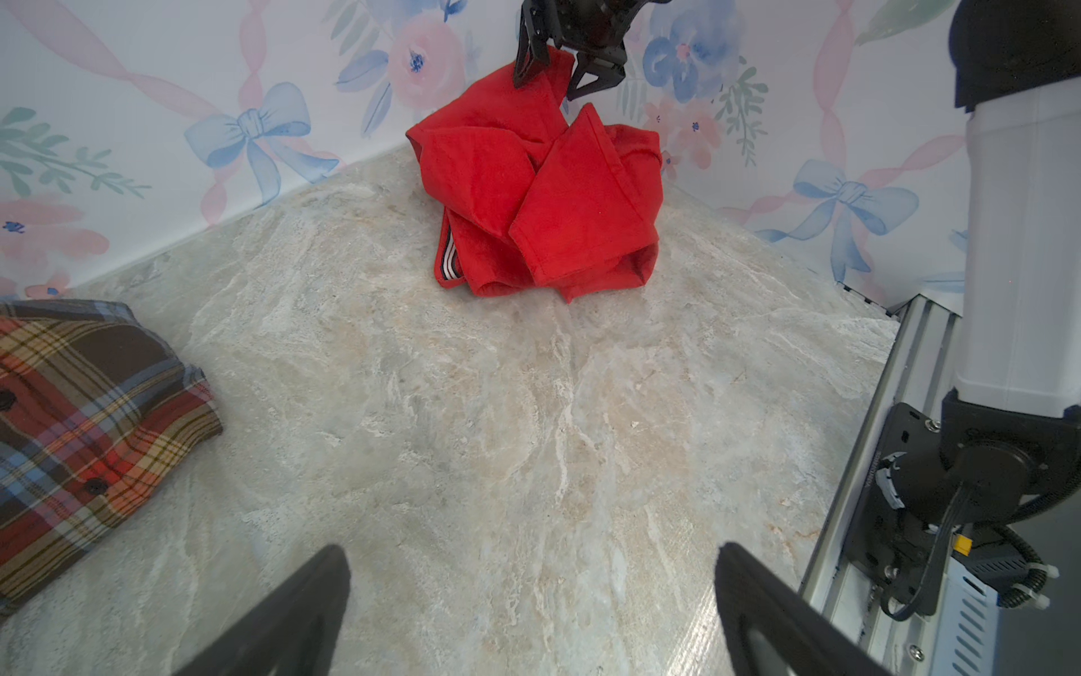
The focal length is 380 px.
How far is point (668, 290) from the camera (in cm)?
49.1
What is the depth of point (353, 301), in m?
0.434
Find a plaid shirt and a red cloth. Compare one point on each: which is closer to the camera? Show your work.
Plaid shirt: pixel (107, 412), depth ≈ 27.9 cm
Red cloth: pixel (549, 193), depth ≈ 43.3 cm
Depths: 27.9 < 43.3
Closer: plaid shirt
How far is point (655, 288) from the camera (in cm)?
49.0
